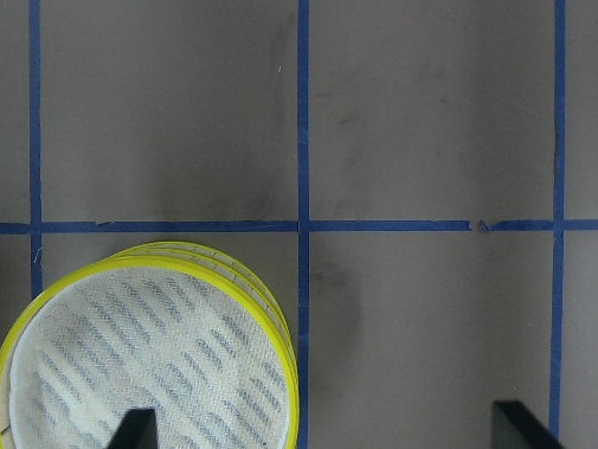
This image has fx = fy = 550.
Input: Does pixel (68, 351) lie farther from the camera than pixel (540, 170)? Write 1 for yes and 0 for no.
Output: 0
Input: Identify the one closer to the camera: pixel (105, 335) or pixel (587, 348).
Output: Pixel (105, 335)
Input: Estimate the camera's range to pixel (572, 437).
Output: ~532 mm
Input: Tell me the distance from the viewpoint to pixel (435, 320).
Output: ~520 mm
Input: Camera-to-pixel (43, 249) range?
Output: ~498 mm
